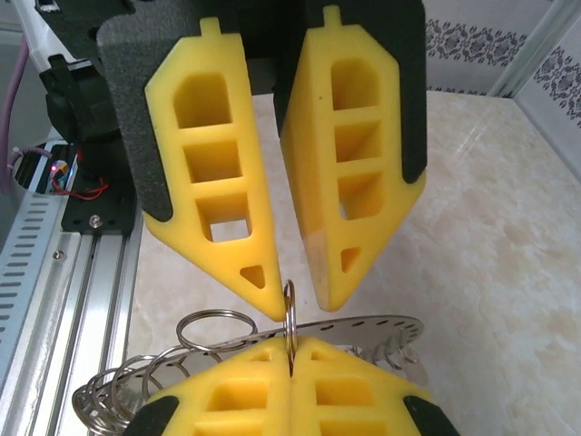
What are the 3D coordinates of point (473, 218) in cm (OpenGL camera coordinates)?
(26.3, 0.5, -51.2)

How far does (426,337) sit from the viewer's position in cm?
38.6

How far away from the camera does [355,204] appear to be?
97mm

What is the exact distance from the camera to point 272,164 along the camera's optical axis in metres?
0.499

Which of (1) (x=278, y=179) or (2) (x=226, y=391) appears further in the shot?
(1) (x=278, y=179)

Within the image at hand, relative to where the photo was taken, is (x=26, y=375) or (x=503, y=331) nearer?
(x=26, y=375)

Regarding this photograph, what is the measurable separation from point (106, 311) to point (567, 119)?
0.836 metres

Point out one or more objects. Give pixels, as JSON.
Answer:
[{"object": "keyring", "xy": [290, 313]}]

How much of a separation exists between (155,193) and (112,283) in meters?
0.329

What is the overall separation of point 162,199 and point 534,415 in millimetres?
441

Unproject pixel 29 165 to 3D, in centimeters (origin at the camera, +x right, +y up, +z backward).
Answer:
(-31.2, 6.7, -42.1)

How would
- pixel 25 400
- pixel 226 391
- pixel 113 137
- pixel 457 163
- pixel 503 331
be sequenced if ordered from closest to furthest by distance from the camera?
pixel 226 391
pixel 25 400
pixel 113 137
pixel 503 331
pixel 457 163

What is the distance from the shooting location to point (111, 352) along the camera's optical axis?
0.318m

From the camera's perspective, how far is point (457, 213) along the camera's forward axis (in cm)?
51.2

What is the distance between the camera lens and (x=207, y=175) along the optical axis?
0.087 metres

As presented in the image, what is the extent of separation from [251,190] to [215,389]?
0.040 meters

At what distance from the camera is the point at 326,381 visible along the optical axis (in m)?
0.070

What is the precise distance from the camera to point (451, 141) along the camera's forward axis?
617 mm
